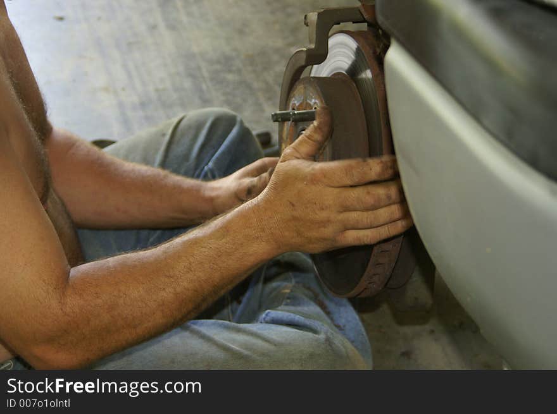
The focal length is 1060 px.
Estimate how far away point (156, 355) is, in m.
1.245
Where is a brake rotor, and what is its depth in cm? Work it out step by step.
Pixel: (352, 141)
Endpoints: (338, 33), (365, 294)
Apparent size = sqrt((365 - 338)^2 + (294 - 33)^2) = 262 px
Actual size: about 29.9 cm
Distance from the camera = focal length * actual size / apparent size = 1060 * 29.9 / 262 = 121.0 cm
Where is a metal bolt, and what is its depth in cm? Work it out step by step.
Pixel: (294, 115)
Endpoints: (271, 116), (314, 115)
Apparent size = sqrt((314 - 271)^2 + (116 - 115)^2) = 43 px
Actual size: about 5.0 cm
Distance from the camera = focal length * actual size / apparent size = 1060 * 5.0 / 43 = 123.3 cm
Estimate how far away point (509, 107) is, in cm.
82.7
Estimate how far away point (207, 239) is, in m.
1.171
